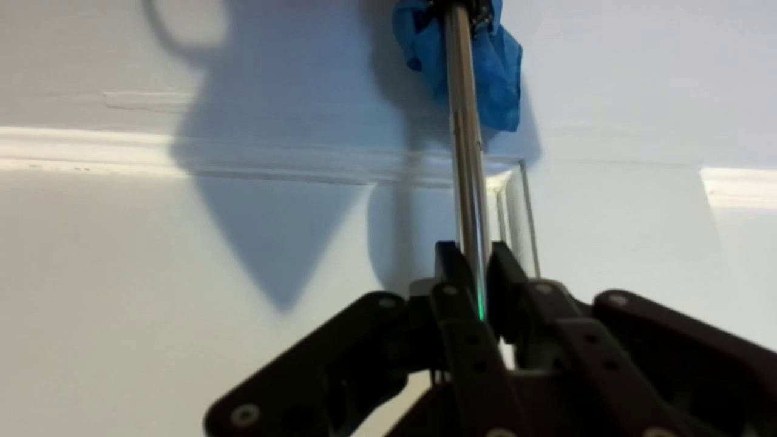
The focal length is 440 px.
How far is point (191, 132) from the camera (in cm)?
22.8
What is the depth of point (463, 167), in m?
0.168
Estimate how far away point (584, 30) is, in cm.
28.0
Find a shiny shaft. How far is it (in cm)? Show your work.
Location: (470, 195)
Edges: (453, 162), (482, 160)
Apparent size = sqrt((482 - 453)^2 + (162 - 160)^2) = 29 px
Actual size ≈ 1.1 cm
Distance = focal length * actual size / apparent size = 440 * 1.1 / 29 = 16.7 cm
